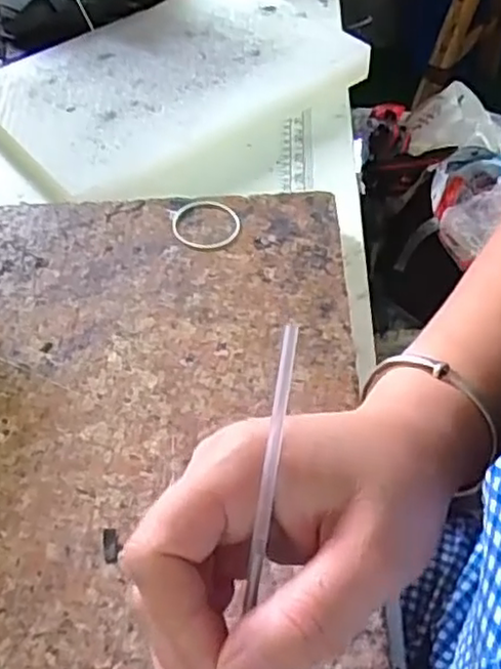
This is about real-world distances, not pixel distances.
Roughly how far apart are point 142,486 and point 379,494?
0.17m

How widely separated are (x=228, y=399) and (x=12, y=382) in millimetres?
122

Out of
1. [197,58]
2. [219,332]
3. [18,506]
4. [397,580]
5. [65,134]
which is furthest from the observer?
[197,58]

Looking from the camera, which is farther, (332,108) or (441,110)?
(441,110)

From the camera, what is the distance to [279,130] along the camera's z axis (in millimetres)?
565

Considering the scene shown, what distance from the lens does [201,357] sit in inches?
15.77

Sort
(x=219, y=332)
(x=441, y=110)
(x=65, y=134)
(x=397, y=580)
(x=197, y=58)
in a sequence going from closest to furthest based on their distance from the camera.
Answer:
(x=397, y=580) → (x=219, y=332) → (x=65, y=134) → (x=197, y=58) → (x=441, y=110)

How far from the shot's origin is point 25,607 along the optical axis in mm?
323

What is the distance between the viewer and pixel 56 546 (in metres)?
0.34

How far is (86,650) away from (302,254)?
0.25 m

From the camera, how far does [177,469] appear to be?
1.179 ft

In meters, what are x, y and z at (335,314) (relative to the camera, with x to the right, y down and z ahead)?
(0.051, -0.013, 0.415)

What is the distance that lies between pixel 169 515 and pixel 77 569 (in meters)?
0.15

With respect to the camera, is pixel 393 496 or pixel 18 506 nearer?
pixel 393 496

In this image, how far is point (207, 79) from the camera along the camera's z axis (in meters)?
0.57

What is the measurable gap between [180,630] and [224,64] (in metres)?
0.49

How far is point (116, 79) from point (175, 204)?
0.535 ft

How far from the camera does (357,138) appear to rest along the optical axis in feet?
2.91

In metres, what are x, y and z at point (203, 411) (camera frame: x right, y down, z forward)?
(-0.025, 0.041, 0.379)

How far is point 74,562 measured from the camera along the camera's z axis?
33.3cm

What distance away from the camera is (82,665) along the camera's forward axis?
1.007ft

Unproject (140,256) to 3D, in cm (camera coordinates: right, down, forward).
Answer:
(-7.0, -5.0, 45.0)

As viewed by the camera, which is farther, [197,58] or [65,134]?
[197,58]
